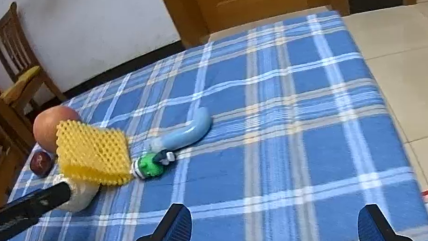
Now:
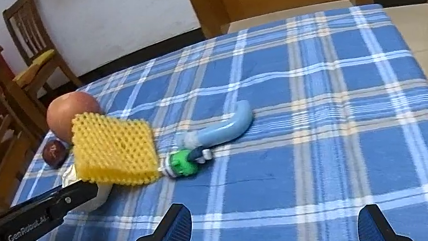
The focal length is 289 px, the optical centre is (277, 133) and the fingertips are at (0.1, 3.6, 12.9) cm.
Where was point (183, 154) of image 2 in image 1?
[149, 157]
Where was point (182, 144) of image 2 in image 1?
[150, 148]
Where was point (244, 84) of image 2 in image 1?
[206, 93]
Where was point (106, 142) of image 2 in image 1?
[86, 146]
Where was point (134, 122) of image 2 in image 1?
[111, 131]
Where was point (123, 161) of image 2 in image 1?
[100, 164]
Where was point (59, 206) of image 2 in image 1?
[35, 206]
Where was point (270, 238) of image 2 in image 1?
[221, 227]
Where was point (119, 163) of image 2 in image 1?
[97, 165]
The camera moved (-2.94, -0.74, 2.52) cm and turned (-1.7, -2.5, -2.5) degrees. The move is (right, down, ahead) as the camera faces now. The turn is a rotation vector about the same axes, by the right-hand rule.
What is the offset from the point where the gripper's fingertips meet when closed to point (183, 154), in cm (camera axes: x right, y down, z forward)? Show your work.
Match in image 1: (149, 157)
Lens distortion: too large to triangulate
Estimated depth ≈ 21.8 cm
Right of the camera ≈ -7.4 cm
Down from the camera ≈ 1.7 cm
Offset = (right, down, depth) − fingertips = (-7.4, 1.7, 21.8) − (0.1, 3.6, 12.9) = (-7.5, -1.9, 8.9) cm
Between the fingers? no
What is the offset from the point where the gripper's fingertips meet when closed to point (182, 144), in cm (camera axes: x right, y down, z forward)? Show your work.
Match in image 1: (150, 148)
Lens distortion: too large to triangulate
Estimated depth ≈ 23.0 cm
Right of the camera ≈ -7.9 cm
Down from the camera ≈ 0.9 cm
Offset = (right, down, depth) − fingertips = (-7.9, 0.9, 23.0) − (0.1, 3.6, 12.9) = (-8.0, -2.7, 10.1) cm
Between the fingers? no
